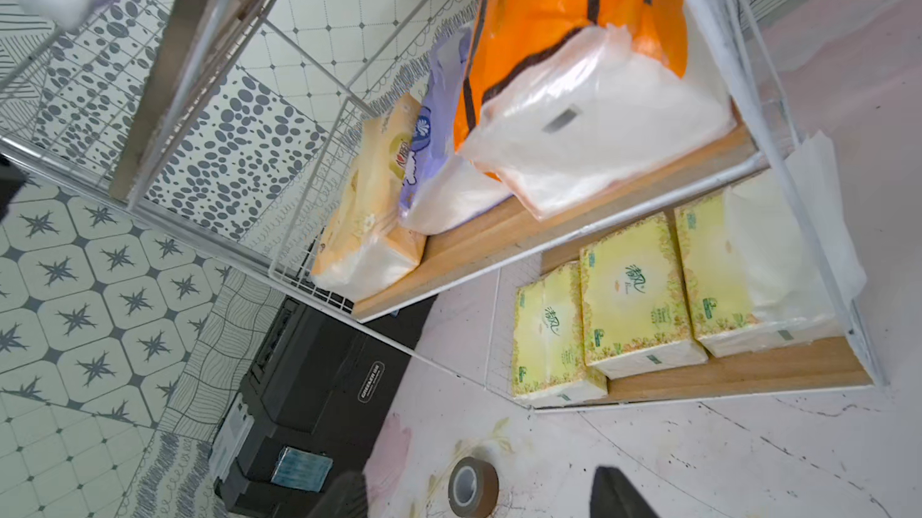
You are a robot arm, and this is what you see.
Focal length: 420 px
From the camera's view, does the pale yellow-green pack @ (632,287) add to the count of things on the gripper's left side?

No.

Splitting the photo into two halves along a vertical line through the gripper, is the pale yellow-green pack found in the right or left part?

Right.

